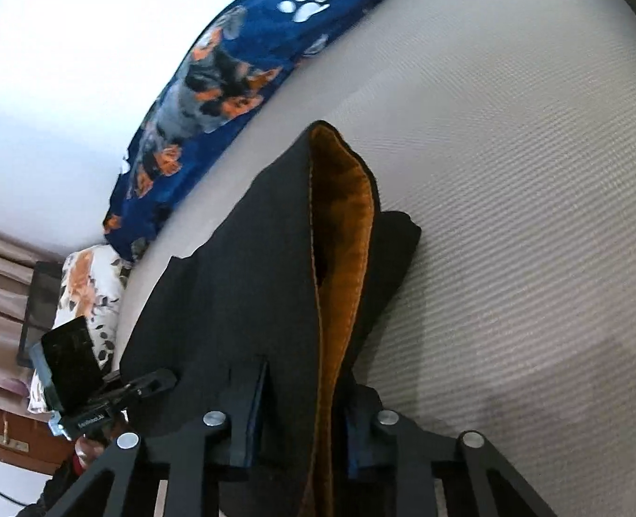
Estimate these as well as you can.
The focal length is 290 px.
- Depth-wise, which is further back, the point at 113,453 or the point at 516,289?
= point at 516,289
- Give me the depth of the point at 503,148. In inches, please.
= 4.6
- delta depth the point at 516,202 vs the point at 544,294 (inches)?
= 0.8
- How far off is the point at 503,443 from the point at 442,410 (inches)?
= 1.2
- Roughly how far is the point at 544,294 from the point at 516,289 in the actual scene (inches)?
= 0.5
